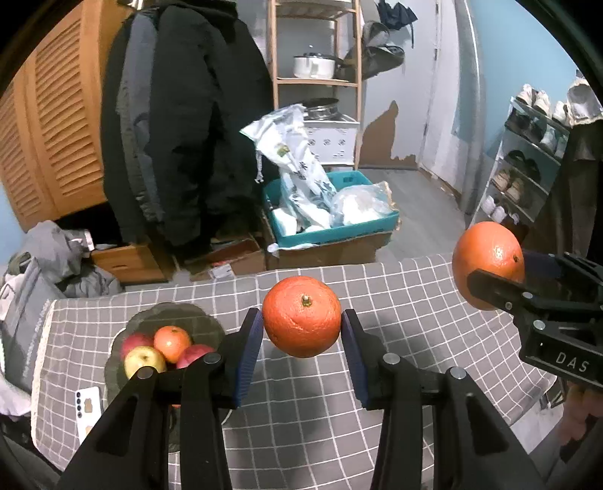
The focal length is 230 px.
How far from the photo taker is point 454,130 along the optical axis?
50.14 inches

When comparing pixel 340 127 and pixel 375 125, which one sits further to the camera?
pixel 375 125

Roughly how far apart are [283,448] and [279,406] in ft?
0.199

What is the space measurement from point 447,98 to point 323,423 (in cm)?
200.5

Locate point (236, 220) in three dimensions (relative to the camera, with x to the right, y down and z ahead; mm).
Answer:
(-271, -145, 954)

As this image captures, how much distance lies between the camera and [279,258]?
592 millimetres

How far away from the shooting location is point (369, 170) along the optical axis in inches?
66.27

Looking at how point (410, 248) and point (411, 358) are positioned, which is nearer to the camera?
point (411, 358)

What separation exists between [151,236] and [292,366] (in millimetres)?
715

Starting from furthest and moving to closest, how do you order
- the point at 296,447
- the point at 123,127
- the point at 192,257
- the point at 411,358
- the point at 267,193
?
the point at 192,257, the point at 267,193, the point at 123,127, the point at 411,358, the point at 296,447

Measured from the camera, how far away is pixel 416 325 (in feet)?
1.202

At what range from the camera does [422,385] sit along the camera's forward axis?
62mm

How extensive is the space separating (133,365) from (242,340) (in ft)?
0.820

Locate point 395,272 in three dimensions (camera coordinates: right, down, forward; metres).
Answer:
(0.187, 0.036, 0.428)

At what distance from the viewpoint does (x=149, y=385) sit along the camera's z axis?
2.13 inches

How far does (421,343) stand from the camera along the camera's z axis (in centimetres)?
34.2

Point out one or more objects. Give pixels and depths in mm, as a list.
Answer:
- dark plate (181,313): 348 mm
- checked tablecloth (377,301): 399 mm

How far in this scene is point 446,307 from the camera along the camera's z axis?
388 mm
